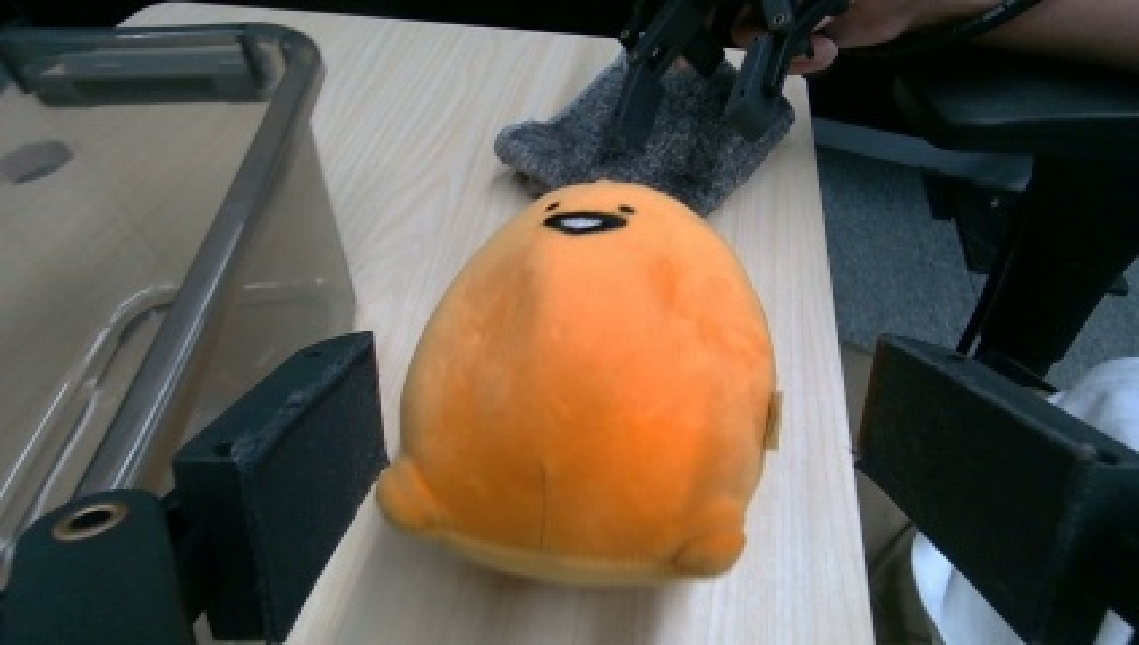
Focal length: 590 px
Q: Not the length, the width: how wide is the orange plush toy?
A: I'd say 118mm.
